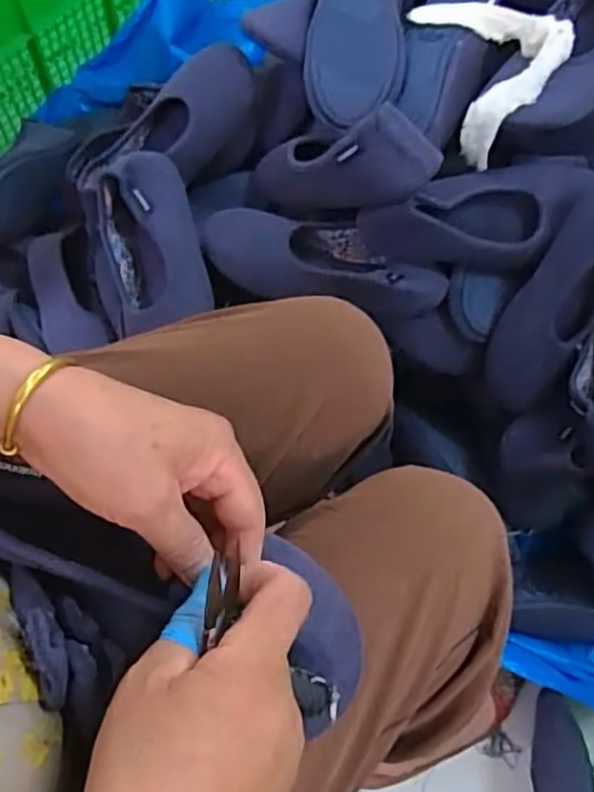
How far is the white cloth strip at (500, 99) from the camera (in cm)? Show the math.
Opposite edges: (480, 2), (480, 171)
Real size ≈ 17.1 cm
Size in pixels = 171 − 2 = 169 px
Focal length ≈ 680 px
Distance = focal length × real size ÷ size in pixels = 680 × 17.1 ÷ 169 = 68.8 cm
